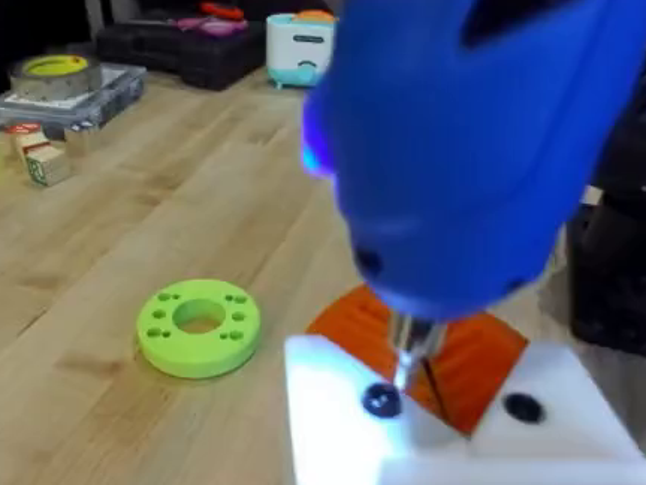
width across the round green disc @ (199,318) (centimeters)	9
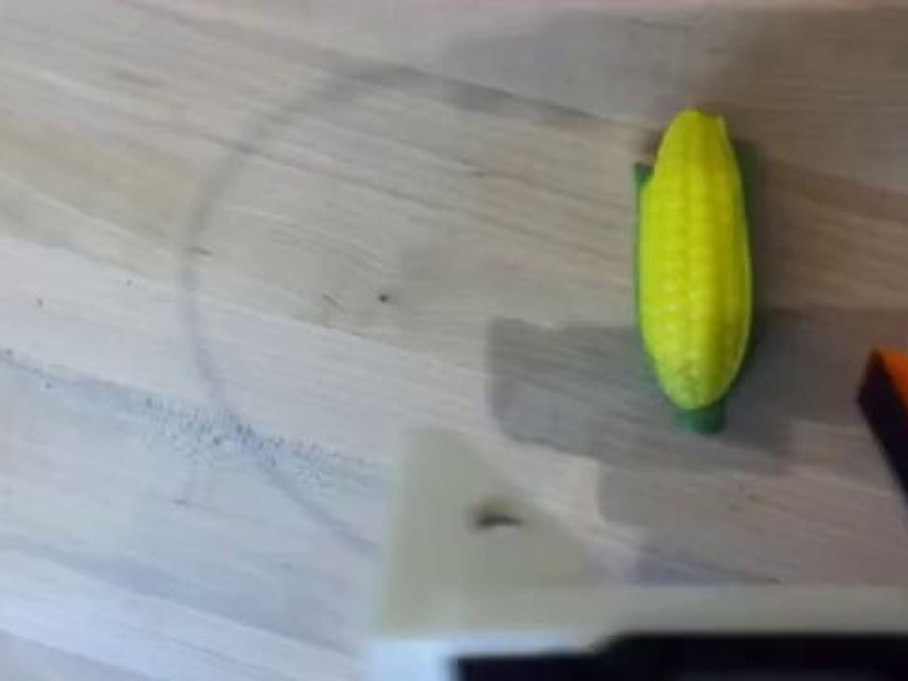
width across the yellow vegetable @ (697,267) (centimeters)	3
